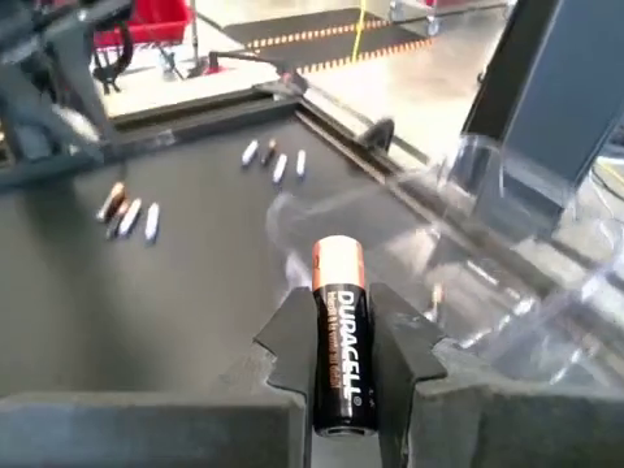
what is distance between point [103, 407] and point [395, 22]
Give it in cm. 426.2 centimeters.
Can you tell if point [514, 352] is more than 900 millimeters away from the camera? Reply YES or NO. NO.
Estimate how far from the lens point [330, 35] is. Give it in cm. 344.5 centimeters.
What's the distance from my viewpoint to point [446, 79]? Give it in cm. 303.6 centimeters.
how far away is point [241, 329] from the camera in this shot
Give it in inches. 14.4 inches.
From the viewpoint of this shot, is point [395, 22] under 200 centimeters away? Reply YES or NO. NO.
